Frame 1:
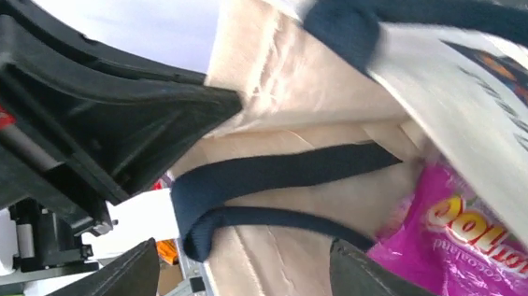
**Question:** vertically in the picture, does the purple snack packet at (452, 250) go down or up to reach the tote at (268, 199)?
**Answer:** up

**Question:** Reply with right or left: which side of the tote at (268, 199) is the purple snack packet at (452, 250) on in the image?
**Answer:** right

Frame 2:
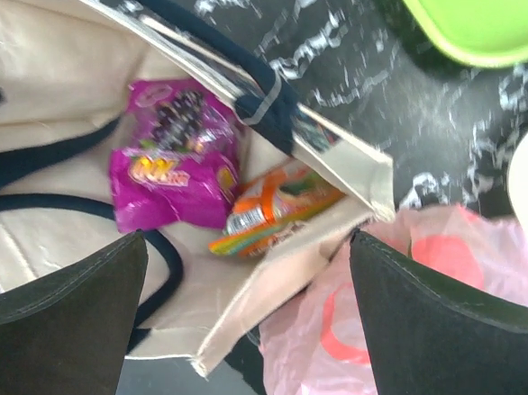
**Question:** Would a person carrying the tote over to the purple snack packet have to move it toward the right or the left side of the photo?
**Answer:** right

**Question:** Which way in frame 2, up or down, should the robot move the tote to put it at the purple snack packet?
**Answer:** down

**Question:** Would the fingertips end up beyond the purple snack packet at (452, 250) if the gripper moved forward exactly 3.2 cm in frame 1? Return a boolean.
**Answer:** false

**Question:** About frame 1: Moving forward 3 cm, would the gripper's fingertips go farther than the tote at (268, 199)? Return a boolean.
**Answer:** false

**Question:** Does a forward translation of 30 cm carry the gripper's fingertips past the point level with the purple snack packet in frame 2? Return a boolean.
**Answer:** true

